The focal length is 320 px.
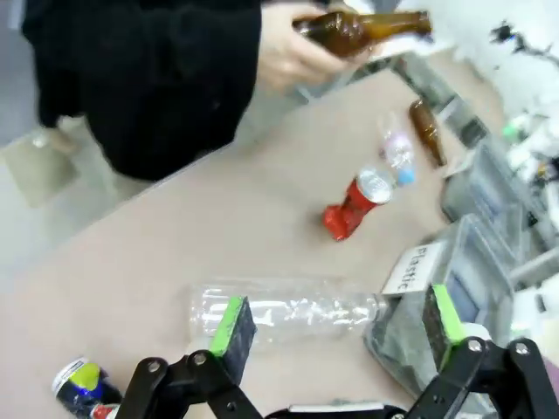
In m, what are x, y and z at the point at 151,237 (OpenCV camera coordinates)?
(-0.153, 0.028, 0.358)

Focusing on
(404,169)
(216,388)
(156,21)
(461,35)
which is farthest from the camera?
(461,35)

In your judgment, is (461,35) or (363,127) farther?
(461,35)

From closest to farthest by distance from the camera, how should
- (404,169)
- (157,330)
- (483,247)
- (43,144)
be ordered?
(157,330) → (483,247) → (404,169) → (43,144)

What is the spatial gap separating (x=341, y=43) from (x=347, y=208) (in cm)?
20.9

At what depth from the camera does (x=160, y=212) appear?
0.378 m

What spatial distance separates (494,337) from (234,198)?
0.504 metres

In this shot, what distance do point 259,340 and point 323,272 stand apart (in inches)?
5.27

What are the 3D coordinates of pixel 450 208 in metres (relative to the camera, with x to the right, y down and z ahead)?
(0.355, -0.013, 0.595)

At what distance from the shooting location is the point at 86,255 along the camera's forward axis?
0.314 meters

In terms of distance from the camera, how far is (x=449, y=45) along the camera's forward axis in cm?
185.6

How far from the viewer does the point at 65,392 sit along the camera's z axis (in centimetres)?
20.3

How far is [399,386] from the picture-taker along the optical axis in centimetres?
38.9

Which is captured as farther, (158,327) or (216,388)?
(158,327)

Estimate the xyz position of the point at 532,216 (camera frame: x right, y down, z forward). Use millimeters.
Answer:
(1536, 16, 1491)

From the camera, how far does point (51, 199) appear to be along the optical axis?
1097 millimetres

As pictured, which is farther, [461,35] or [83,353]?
[461,35]

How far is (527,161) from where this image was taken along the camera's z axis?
137.6 centimetres

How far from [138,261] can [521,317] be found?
953 mm

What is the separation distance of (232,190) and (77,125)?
52.50 inches

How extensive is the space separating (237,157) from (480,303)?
0.533m

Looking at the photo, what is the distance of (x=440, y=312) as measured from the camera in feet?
0.342

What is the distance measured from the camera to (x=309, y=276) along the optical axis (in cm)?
42.0
